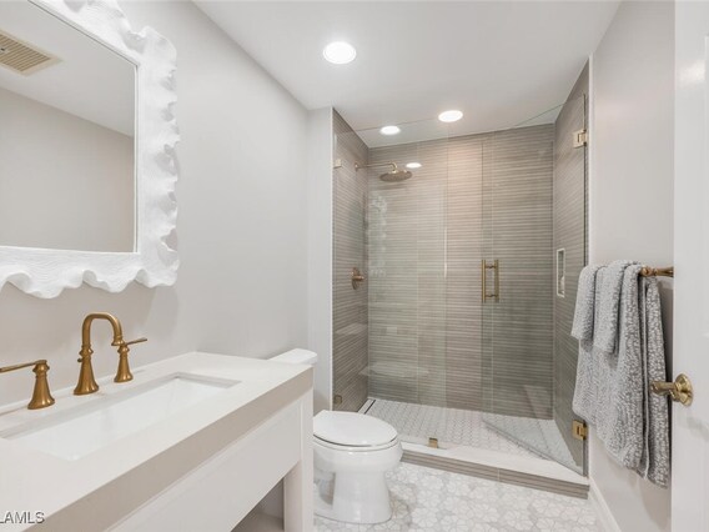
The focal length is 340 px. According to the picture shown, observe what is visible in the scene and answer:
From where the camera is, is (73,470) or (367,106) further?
(367,106)

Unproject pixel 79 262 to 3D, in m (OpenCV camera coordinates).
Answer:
(-0.82, -0.01, 1.02)

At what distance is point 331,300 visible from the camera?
2.34 m

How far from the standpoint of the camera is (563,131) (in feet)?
6.89

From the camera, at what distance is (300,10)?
148 centimetres

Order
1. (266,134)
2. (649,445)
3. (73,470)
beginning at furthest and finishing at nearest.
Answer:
(266,134)
(649,445)
(73,470)

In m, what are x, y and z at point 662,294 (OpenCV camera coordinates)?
(1.01, 0.09, 1.10)

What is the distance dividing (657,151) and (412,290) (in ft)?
5.35

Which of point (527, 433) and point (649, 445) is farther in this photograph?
point (527, 433)

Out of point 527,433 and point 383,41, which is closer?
point 383,41

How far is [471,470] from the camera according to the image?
194 cm

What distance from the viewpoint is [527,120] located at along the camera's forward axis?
2.34m

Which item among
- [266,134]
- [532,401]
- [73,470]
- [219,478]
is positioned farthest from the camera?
[532,401]

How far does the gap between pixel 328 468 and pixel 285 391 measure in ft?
2.57

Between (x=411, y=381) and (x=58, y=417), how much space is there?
2.11 meters

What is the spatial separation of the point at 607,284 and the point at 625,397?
1.25 ft

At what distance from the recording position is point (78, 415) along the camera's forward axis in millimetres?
921

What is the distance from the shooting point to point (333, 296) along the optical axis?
7.71ft

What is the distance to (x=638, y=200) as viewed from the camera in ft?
4.15

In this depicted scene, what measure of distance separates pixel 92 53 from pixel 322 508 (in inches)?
82.3

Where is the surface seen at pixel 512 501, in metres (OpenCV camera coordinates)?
(0.81, 1.20, 1.73)

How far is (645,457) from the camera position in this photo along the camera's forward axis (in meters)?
1.01

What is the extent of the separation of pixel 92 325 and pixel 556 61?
7.92ft
